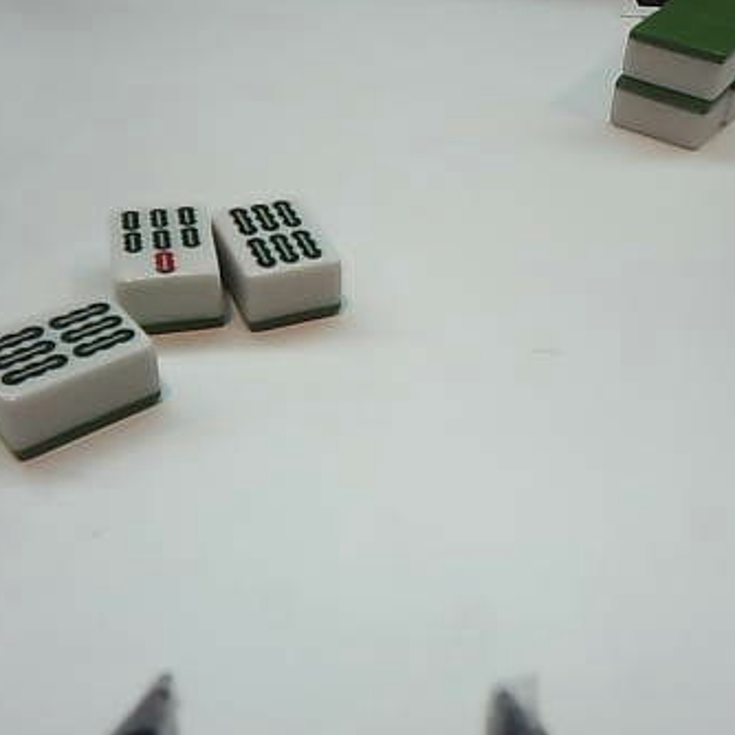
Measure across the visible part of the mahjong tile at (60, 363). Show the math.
Actual span ≈ 3.9 cm
Opposite edges: (42, 314), (86, 431)
Apparent span = √((86 - 42)² + (431 - 314)²) = 125 px
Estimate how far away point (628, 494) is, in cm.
28.6
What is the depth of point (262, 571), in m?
0.257
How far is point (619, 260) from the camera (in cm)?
38.3
